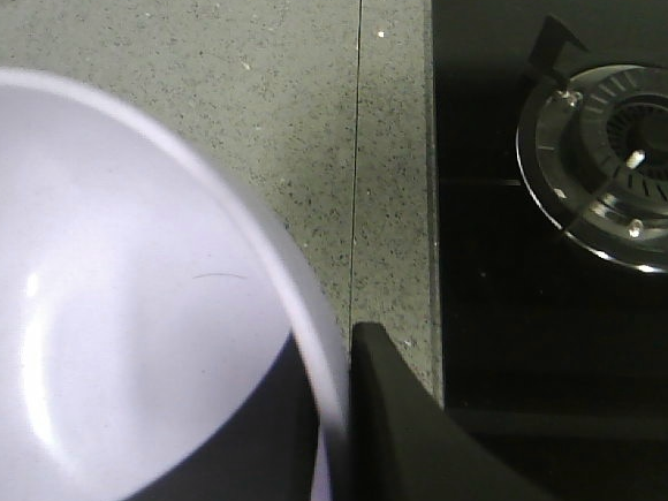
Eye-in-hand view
The round gas burner at (623, 177) and the bowl at (108, 310): which is further from the camera?
Answer:
round gas burner
Is it more than 700 mm from the camera to the spot at pixel (540, 180)?
Answer:
no
In this picture, how far from the camera is the spot at pixel (476, 359), in mm? Leave out the unit.
Answer:
369
Could you estimate how much farther the spot at pixel (440, 373) is from the camera than the spot at pixel (156, 251), in mm? Leave out the unit.
Answer:
228
From the viewpoint of this shot, is the spot at pixel (295, 224) under 600 mm away?
Answer:
yes
distance the round gas burner at (623, 177) and the spot at pixel (295, 224)
I need it in mm. Leave out the unit.
Answer:
226
How far from the bowl at (108, 310) is the spot at pixel (440, 373), in mm? Leave out the unit.
Answer:
262
I want the one farther from the camera, the spot at pixel (514, 127) or the spot at pixel (498, 387).
Answer:
spot at pixel (514, 127)
